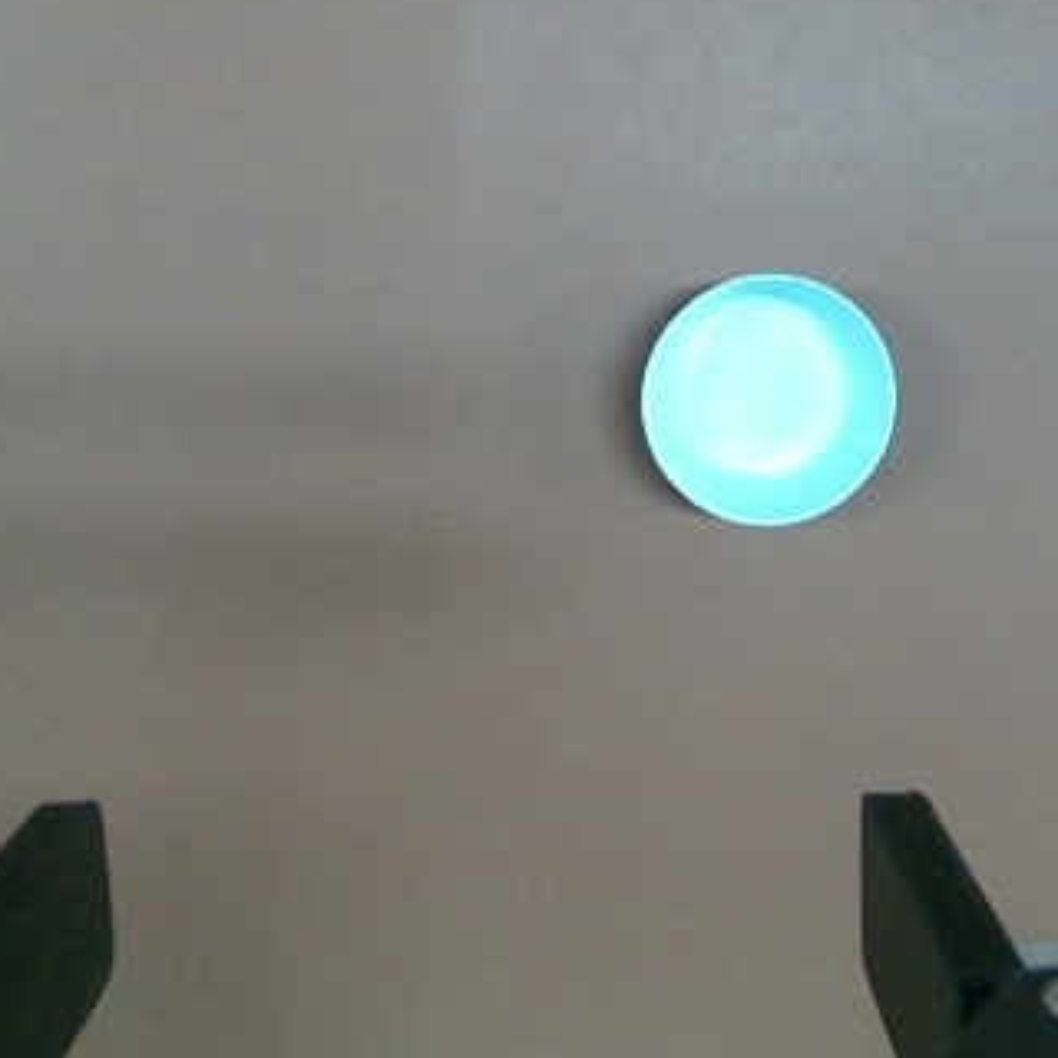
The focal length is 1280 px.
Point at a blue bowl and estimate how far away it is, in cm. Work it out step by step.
Position in the image: (772, 398)
Edge pixels: (643, 400), (894, 400)
Apparent span = 894 − 643 = 251 px
Actual span ≈ 12.1 cm
Depth = focal length × actual span / apparent span = 1280 × 12.1 / 251 = 61.7 cm
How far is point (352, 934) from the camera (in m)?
0.68
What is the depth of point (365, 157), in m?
0.64
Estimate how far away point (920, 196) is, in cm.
63.3
